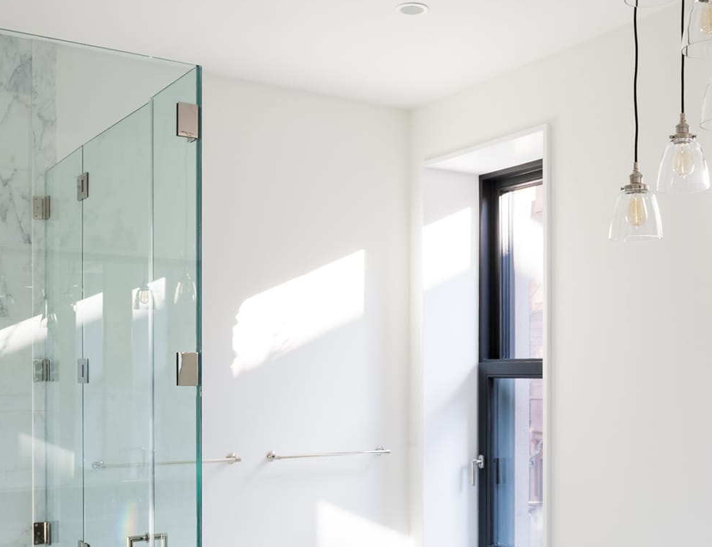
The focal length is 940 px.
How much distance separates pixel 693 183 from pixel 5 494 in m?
1.86

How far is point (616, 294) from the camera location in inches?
128

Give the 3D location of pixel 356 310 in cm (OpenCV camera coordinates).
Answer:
(0, 17, 420)

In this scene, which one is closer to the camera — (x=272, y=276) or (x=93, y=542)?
(x=93, y=542)

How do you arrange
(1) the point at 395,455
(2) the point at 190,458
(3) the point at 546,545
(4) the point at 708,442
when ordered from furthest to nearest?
(1) the point at 395,455 → (3) the point at 546,545 → (4) the point at 708,442 → (2) the point at 190,458

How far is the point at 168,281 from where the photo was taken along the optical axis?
7.96 ft

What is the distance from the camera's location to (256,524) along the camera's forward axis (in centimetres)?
385

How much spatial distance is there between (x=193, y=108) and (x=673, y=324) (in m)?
1.68

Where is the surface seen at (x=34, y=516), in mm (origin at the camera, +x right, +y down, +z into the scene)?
(-844, 642, 2469)

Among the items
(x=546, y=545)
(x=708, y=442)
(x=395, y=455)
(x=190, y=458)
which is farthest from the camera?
(x=395, y=455)

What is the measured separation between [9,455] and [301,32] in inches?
70.4

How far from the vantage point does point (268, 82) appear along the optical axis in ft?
13.1

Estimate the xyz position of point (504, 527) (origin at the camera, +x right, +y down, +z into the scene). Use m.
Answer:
(0.68, 1.17, 4.25)

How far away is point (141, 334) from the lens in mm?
2438

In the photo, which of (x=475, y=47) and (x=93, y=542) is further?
(x=475, y=47)

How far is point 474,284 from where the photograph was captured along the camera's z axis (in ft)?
14.6

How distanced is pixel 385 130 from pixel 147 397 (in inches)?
89.8

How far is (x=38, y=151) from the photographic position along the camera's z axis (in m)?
2.50

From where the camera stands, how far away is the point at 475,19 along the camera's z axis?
3.27m

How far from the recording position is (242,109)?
157 inches

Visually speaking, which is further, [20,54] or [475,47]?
[475,47]

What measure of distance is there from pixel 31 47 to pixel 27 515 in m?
1.23

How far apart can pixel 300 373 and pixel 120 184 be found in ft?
5.56
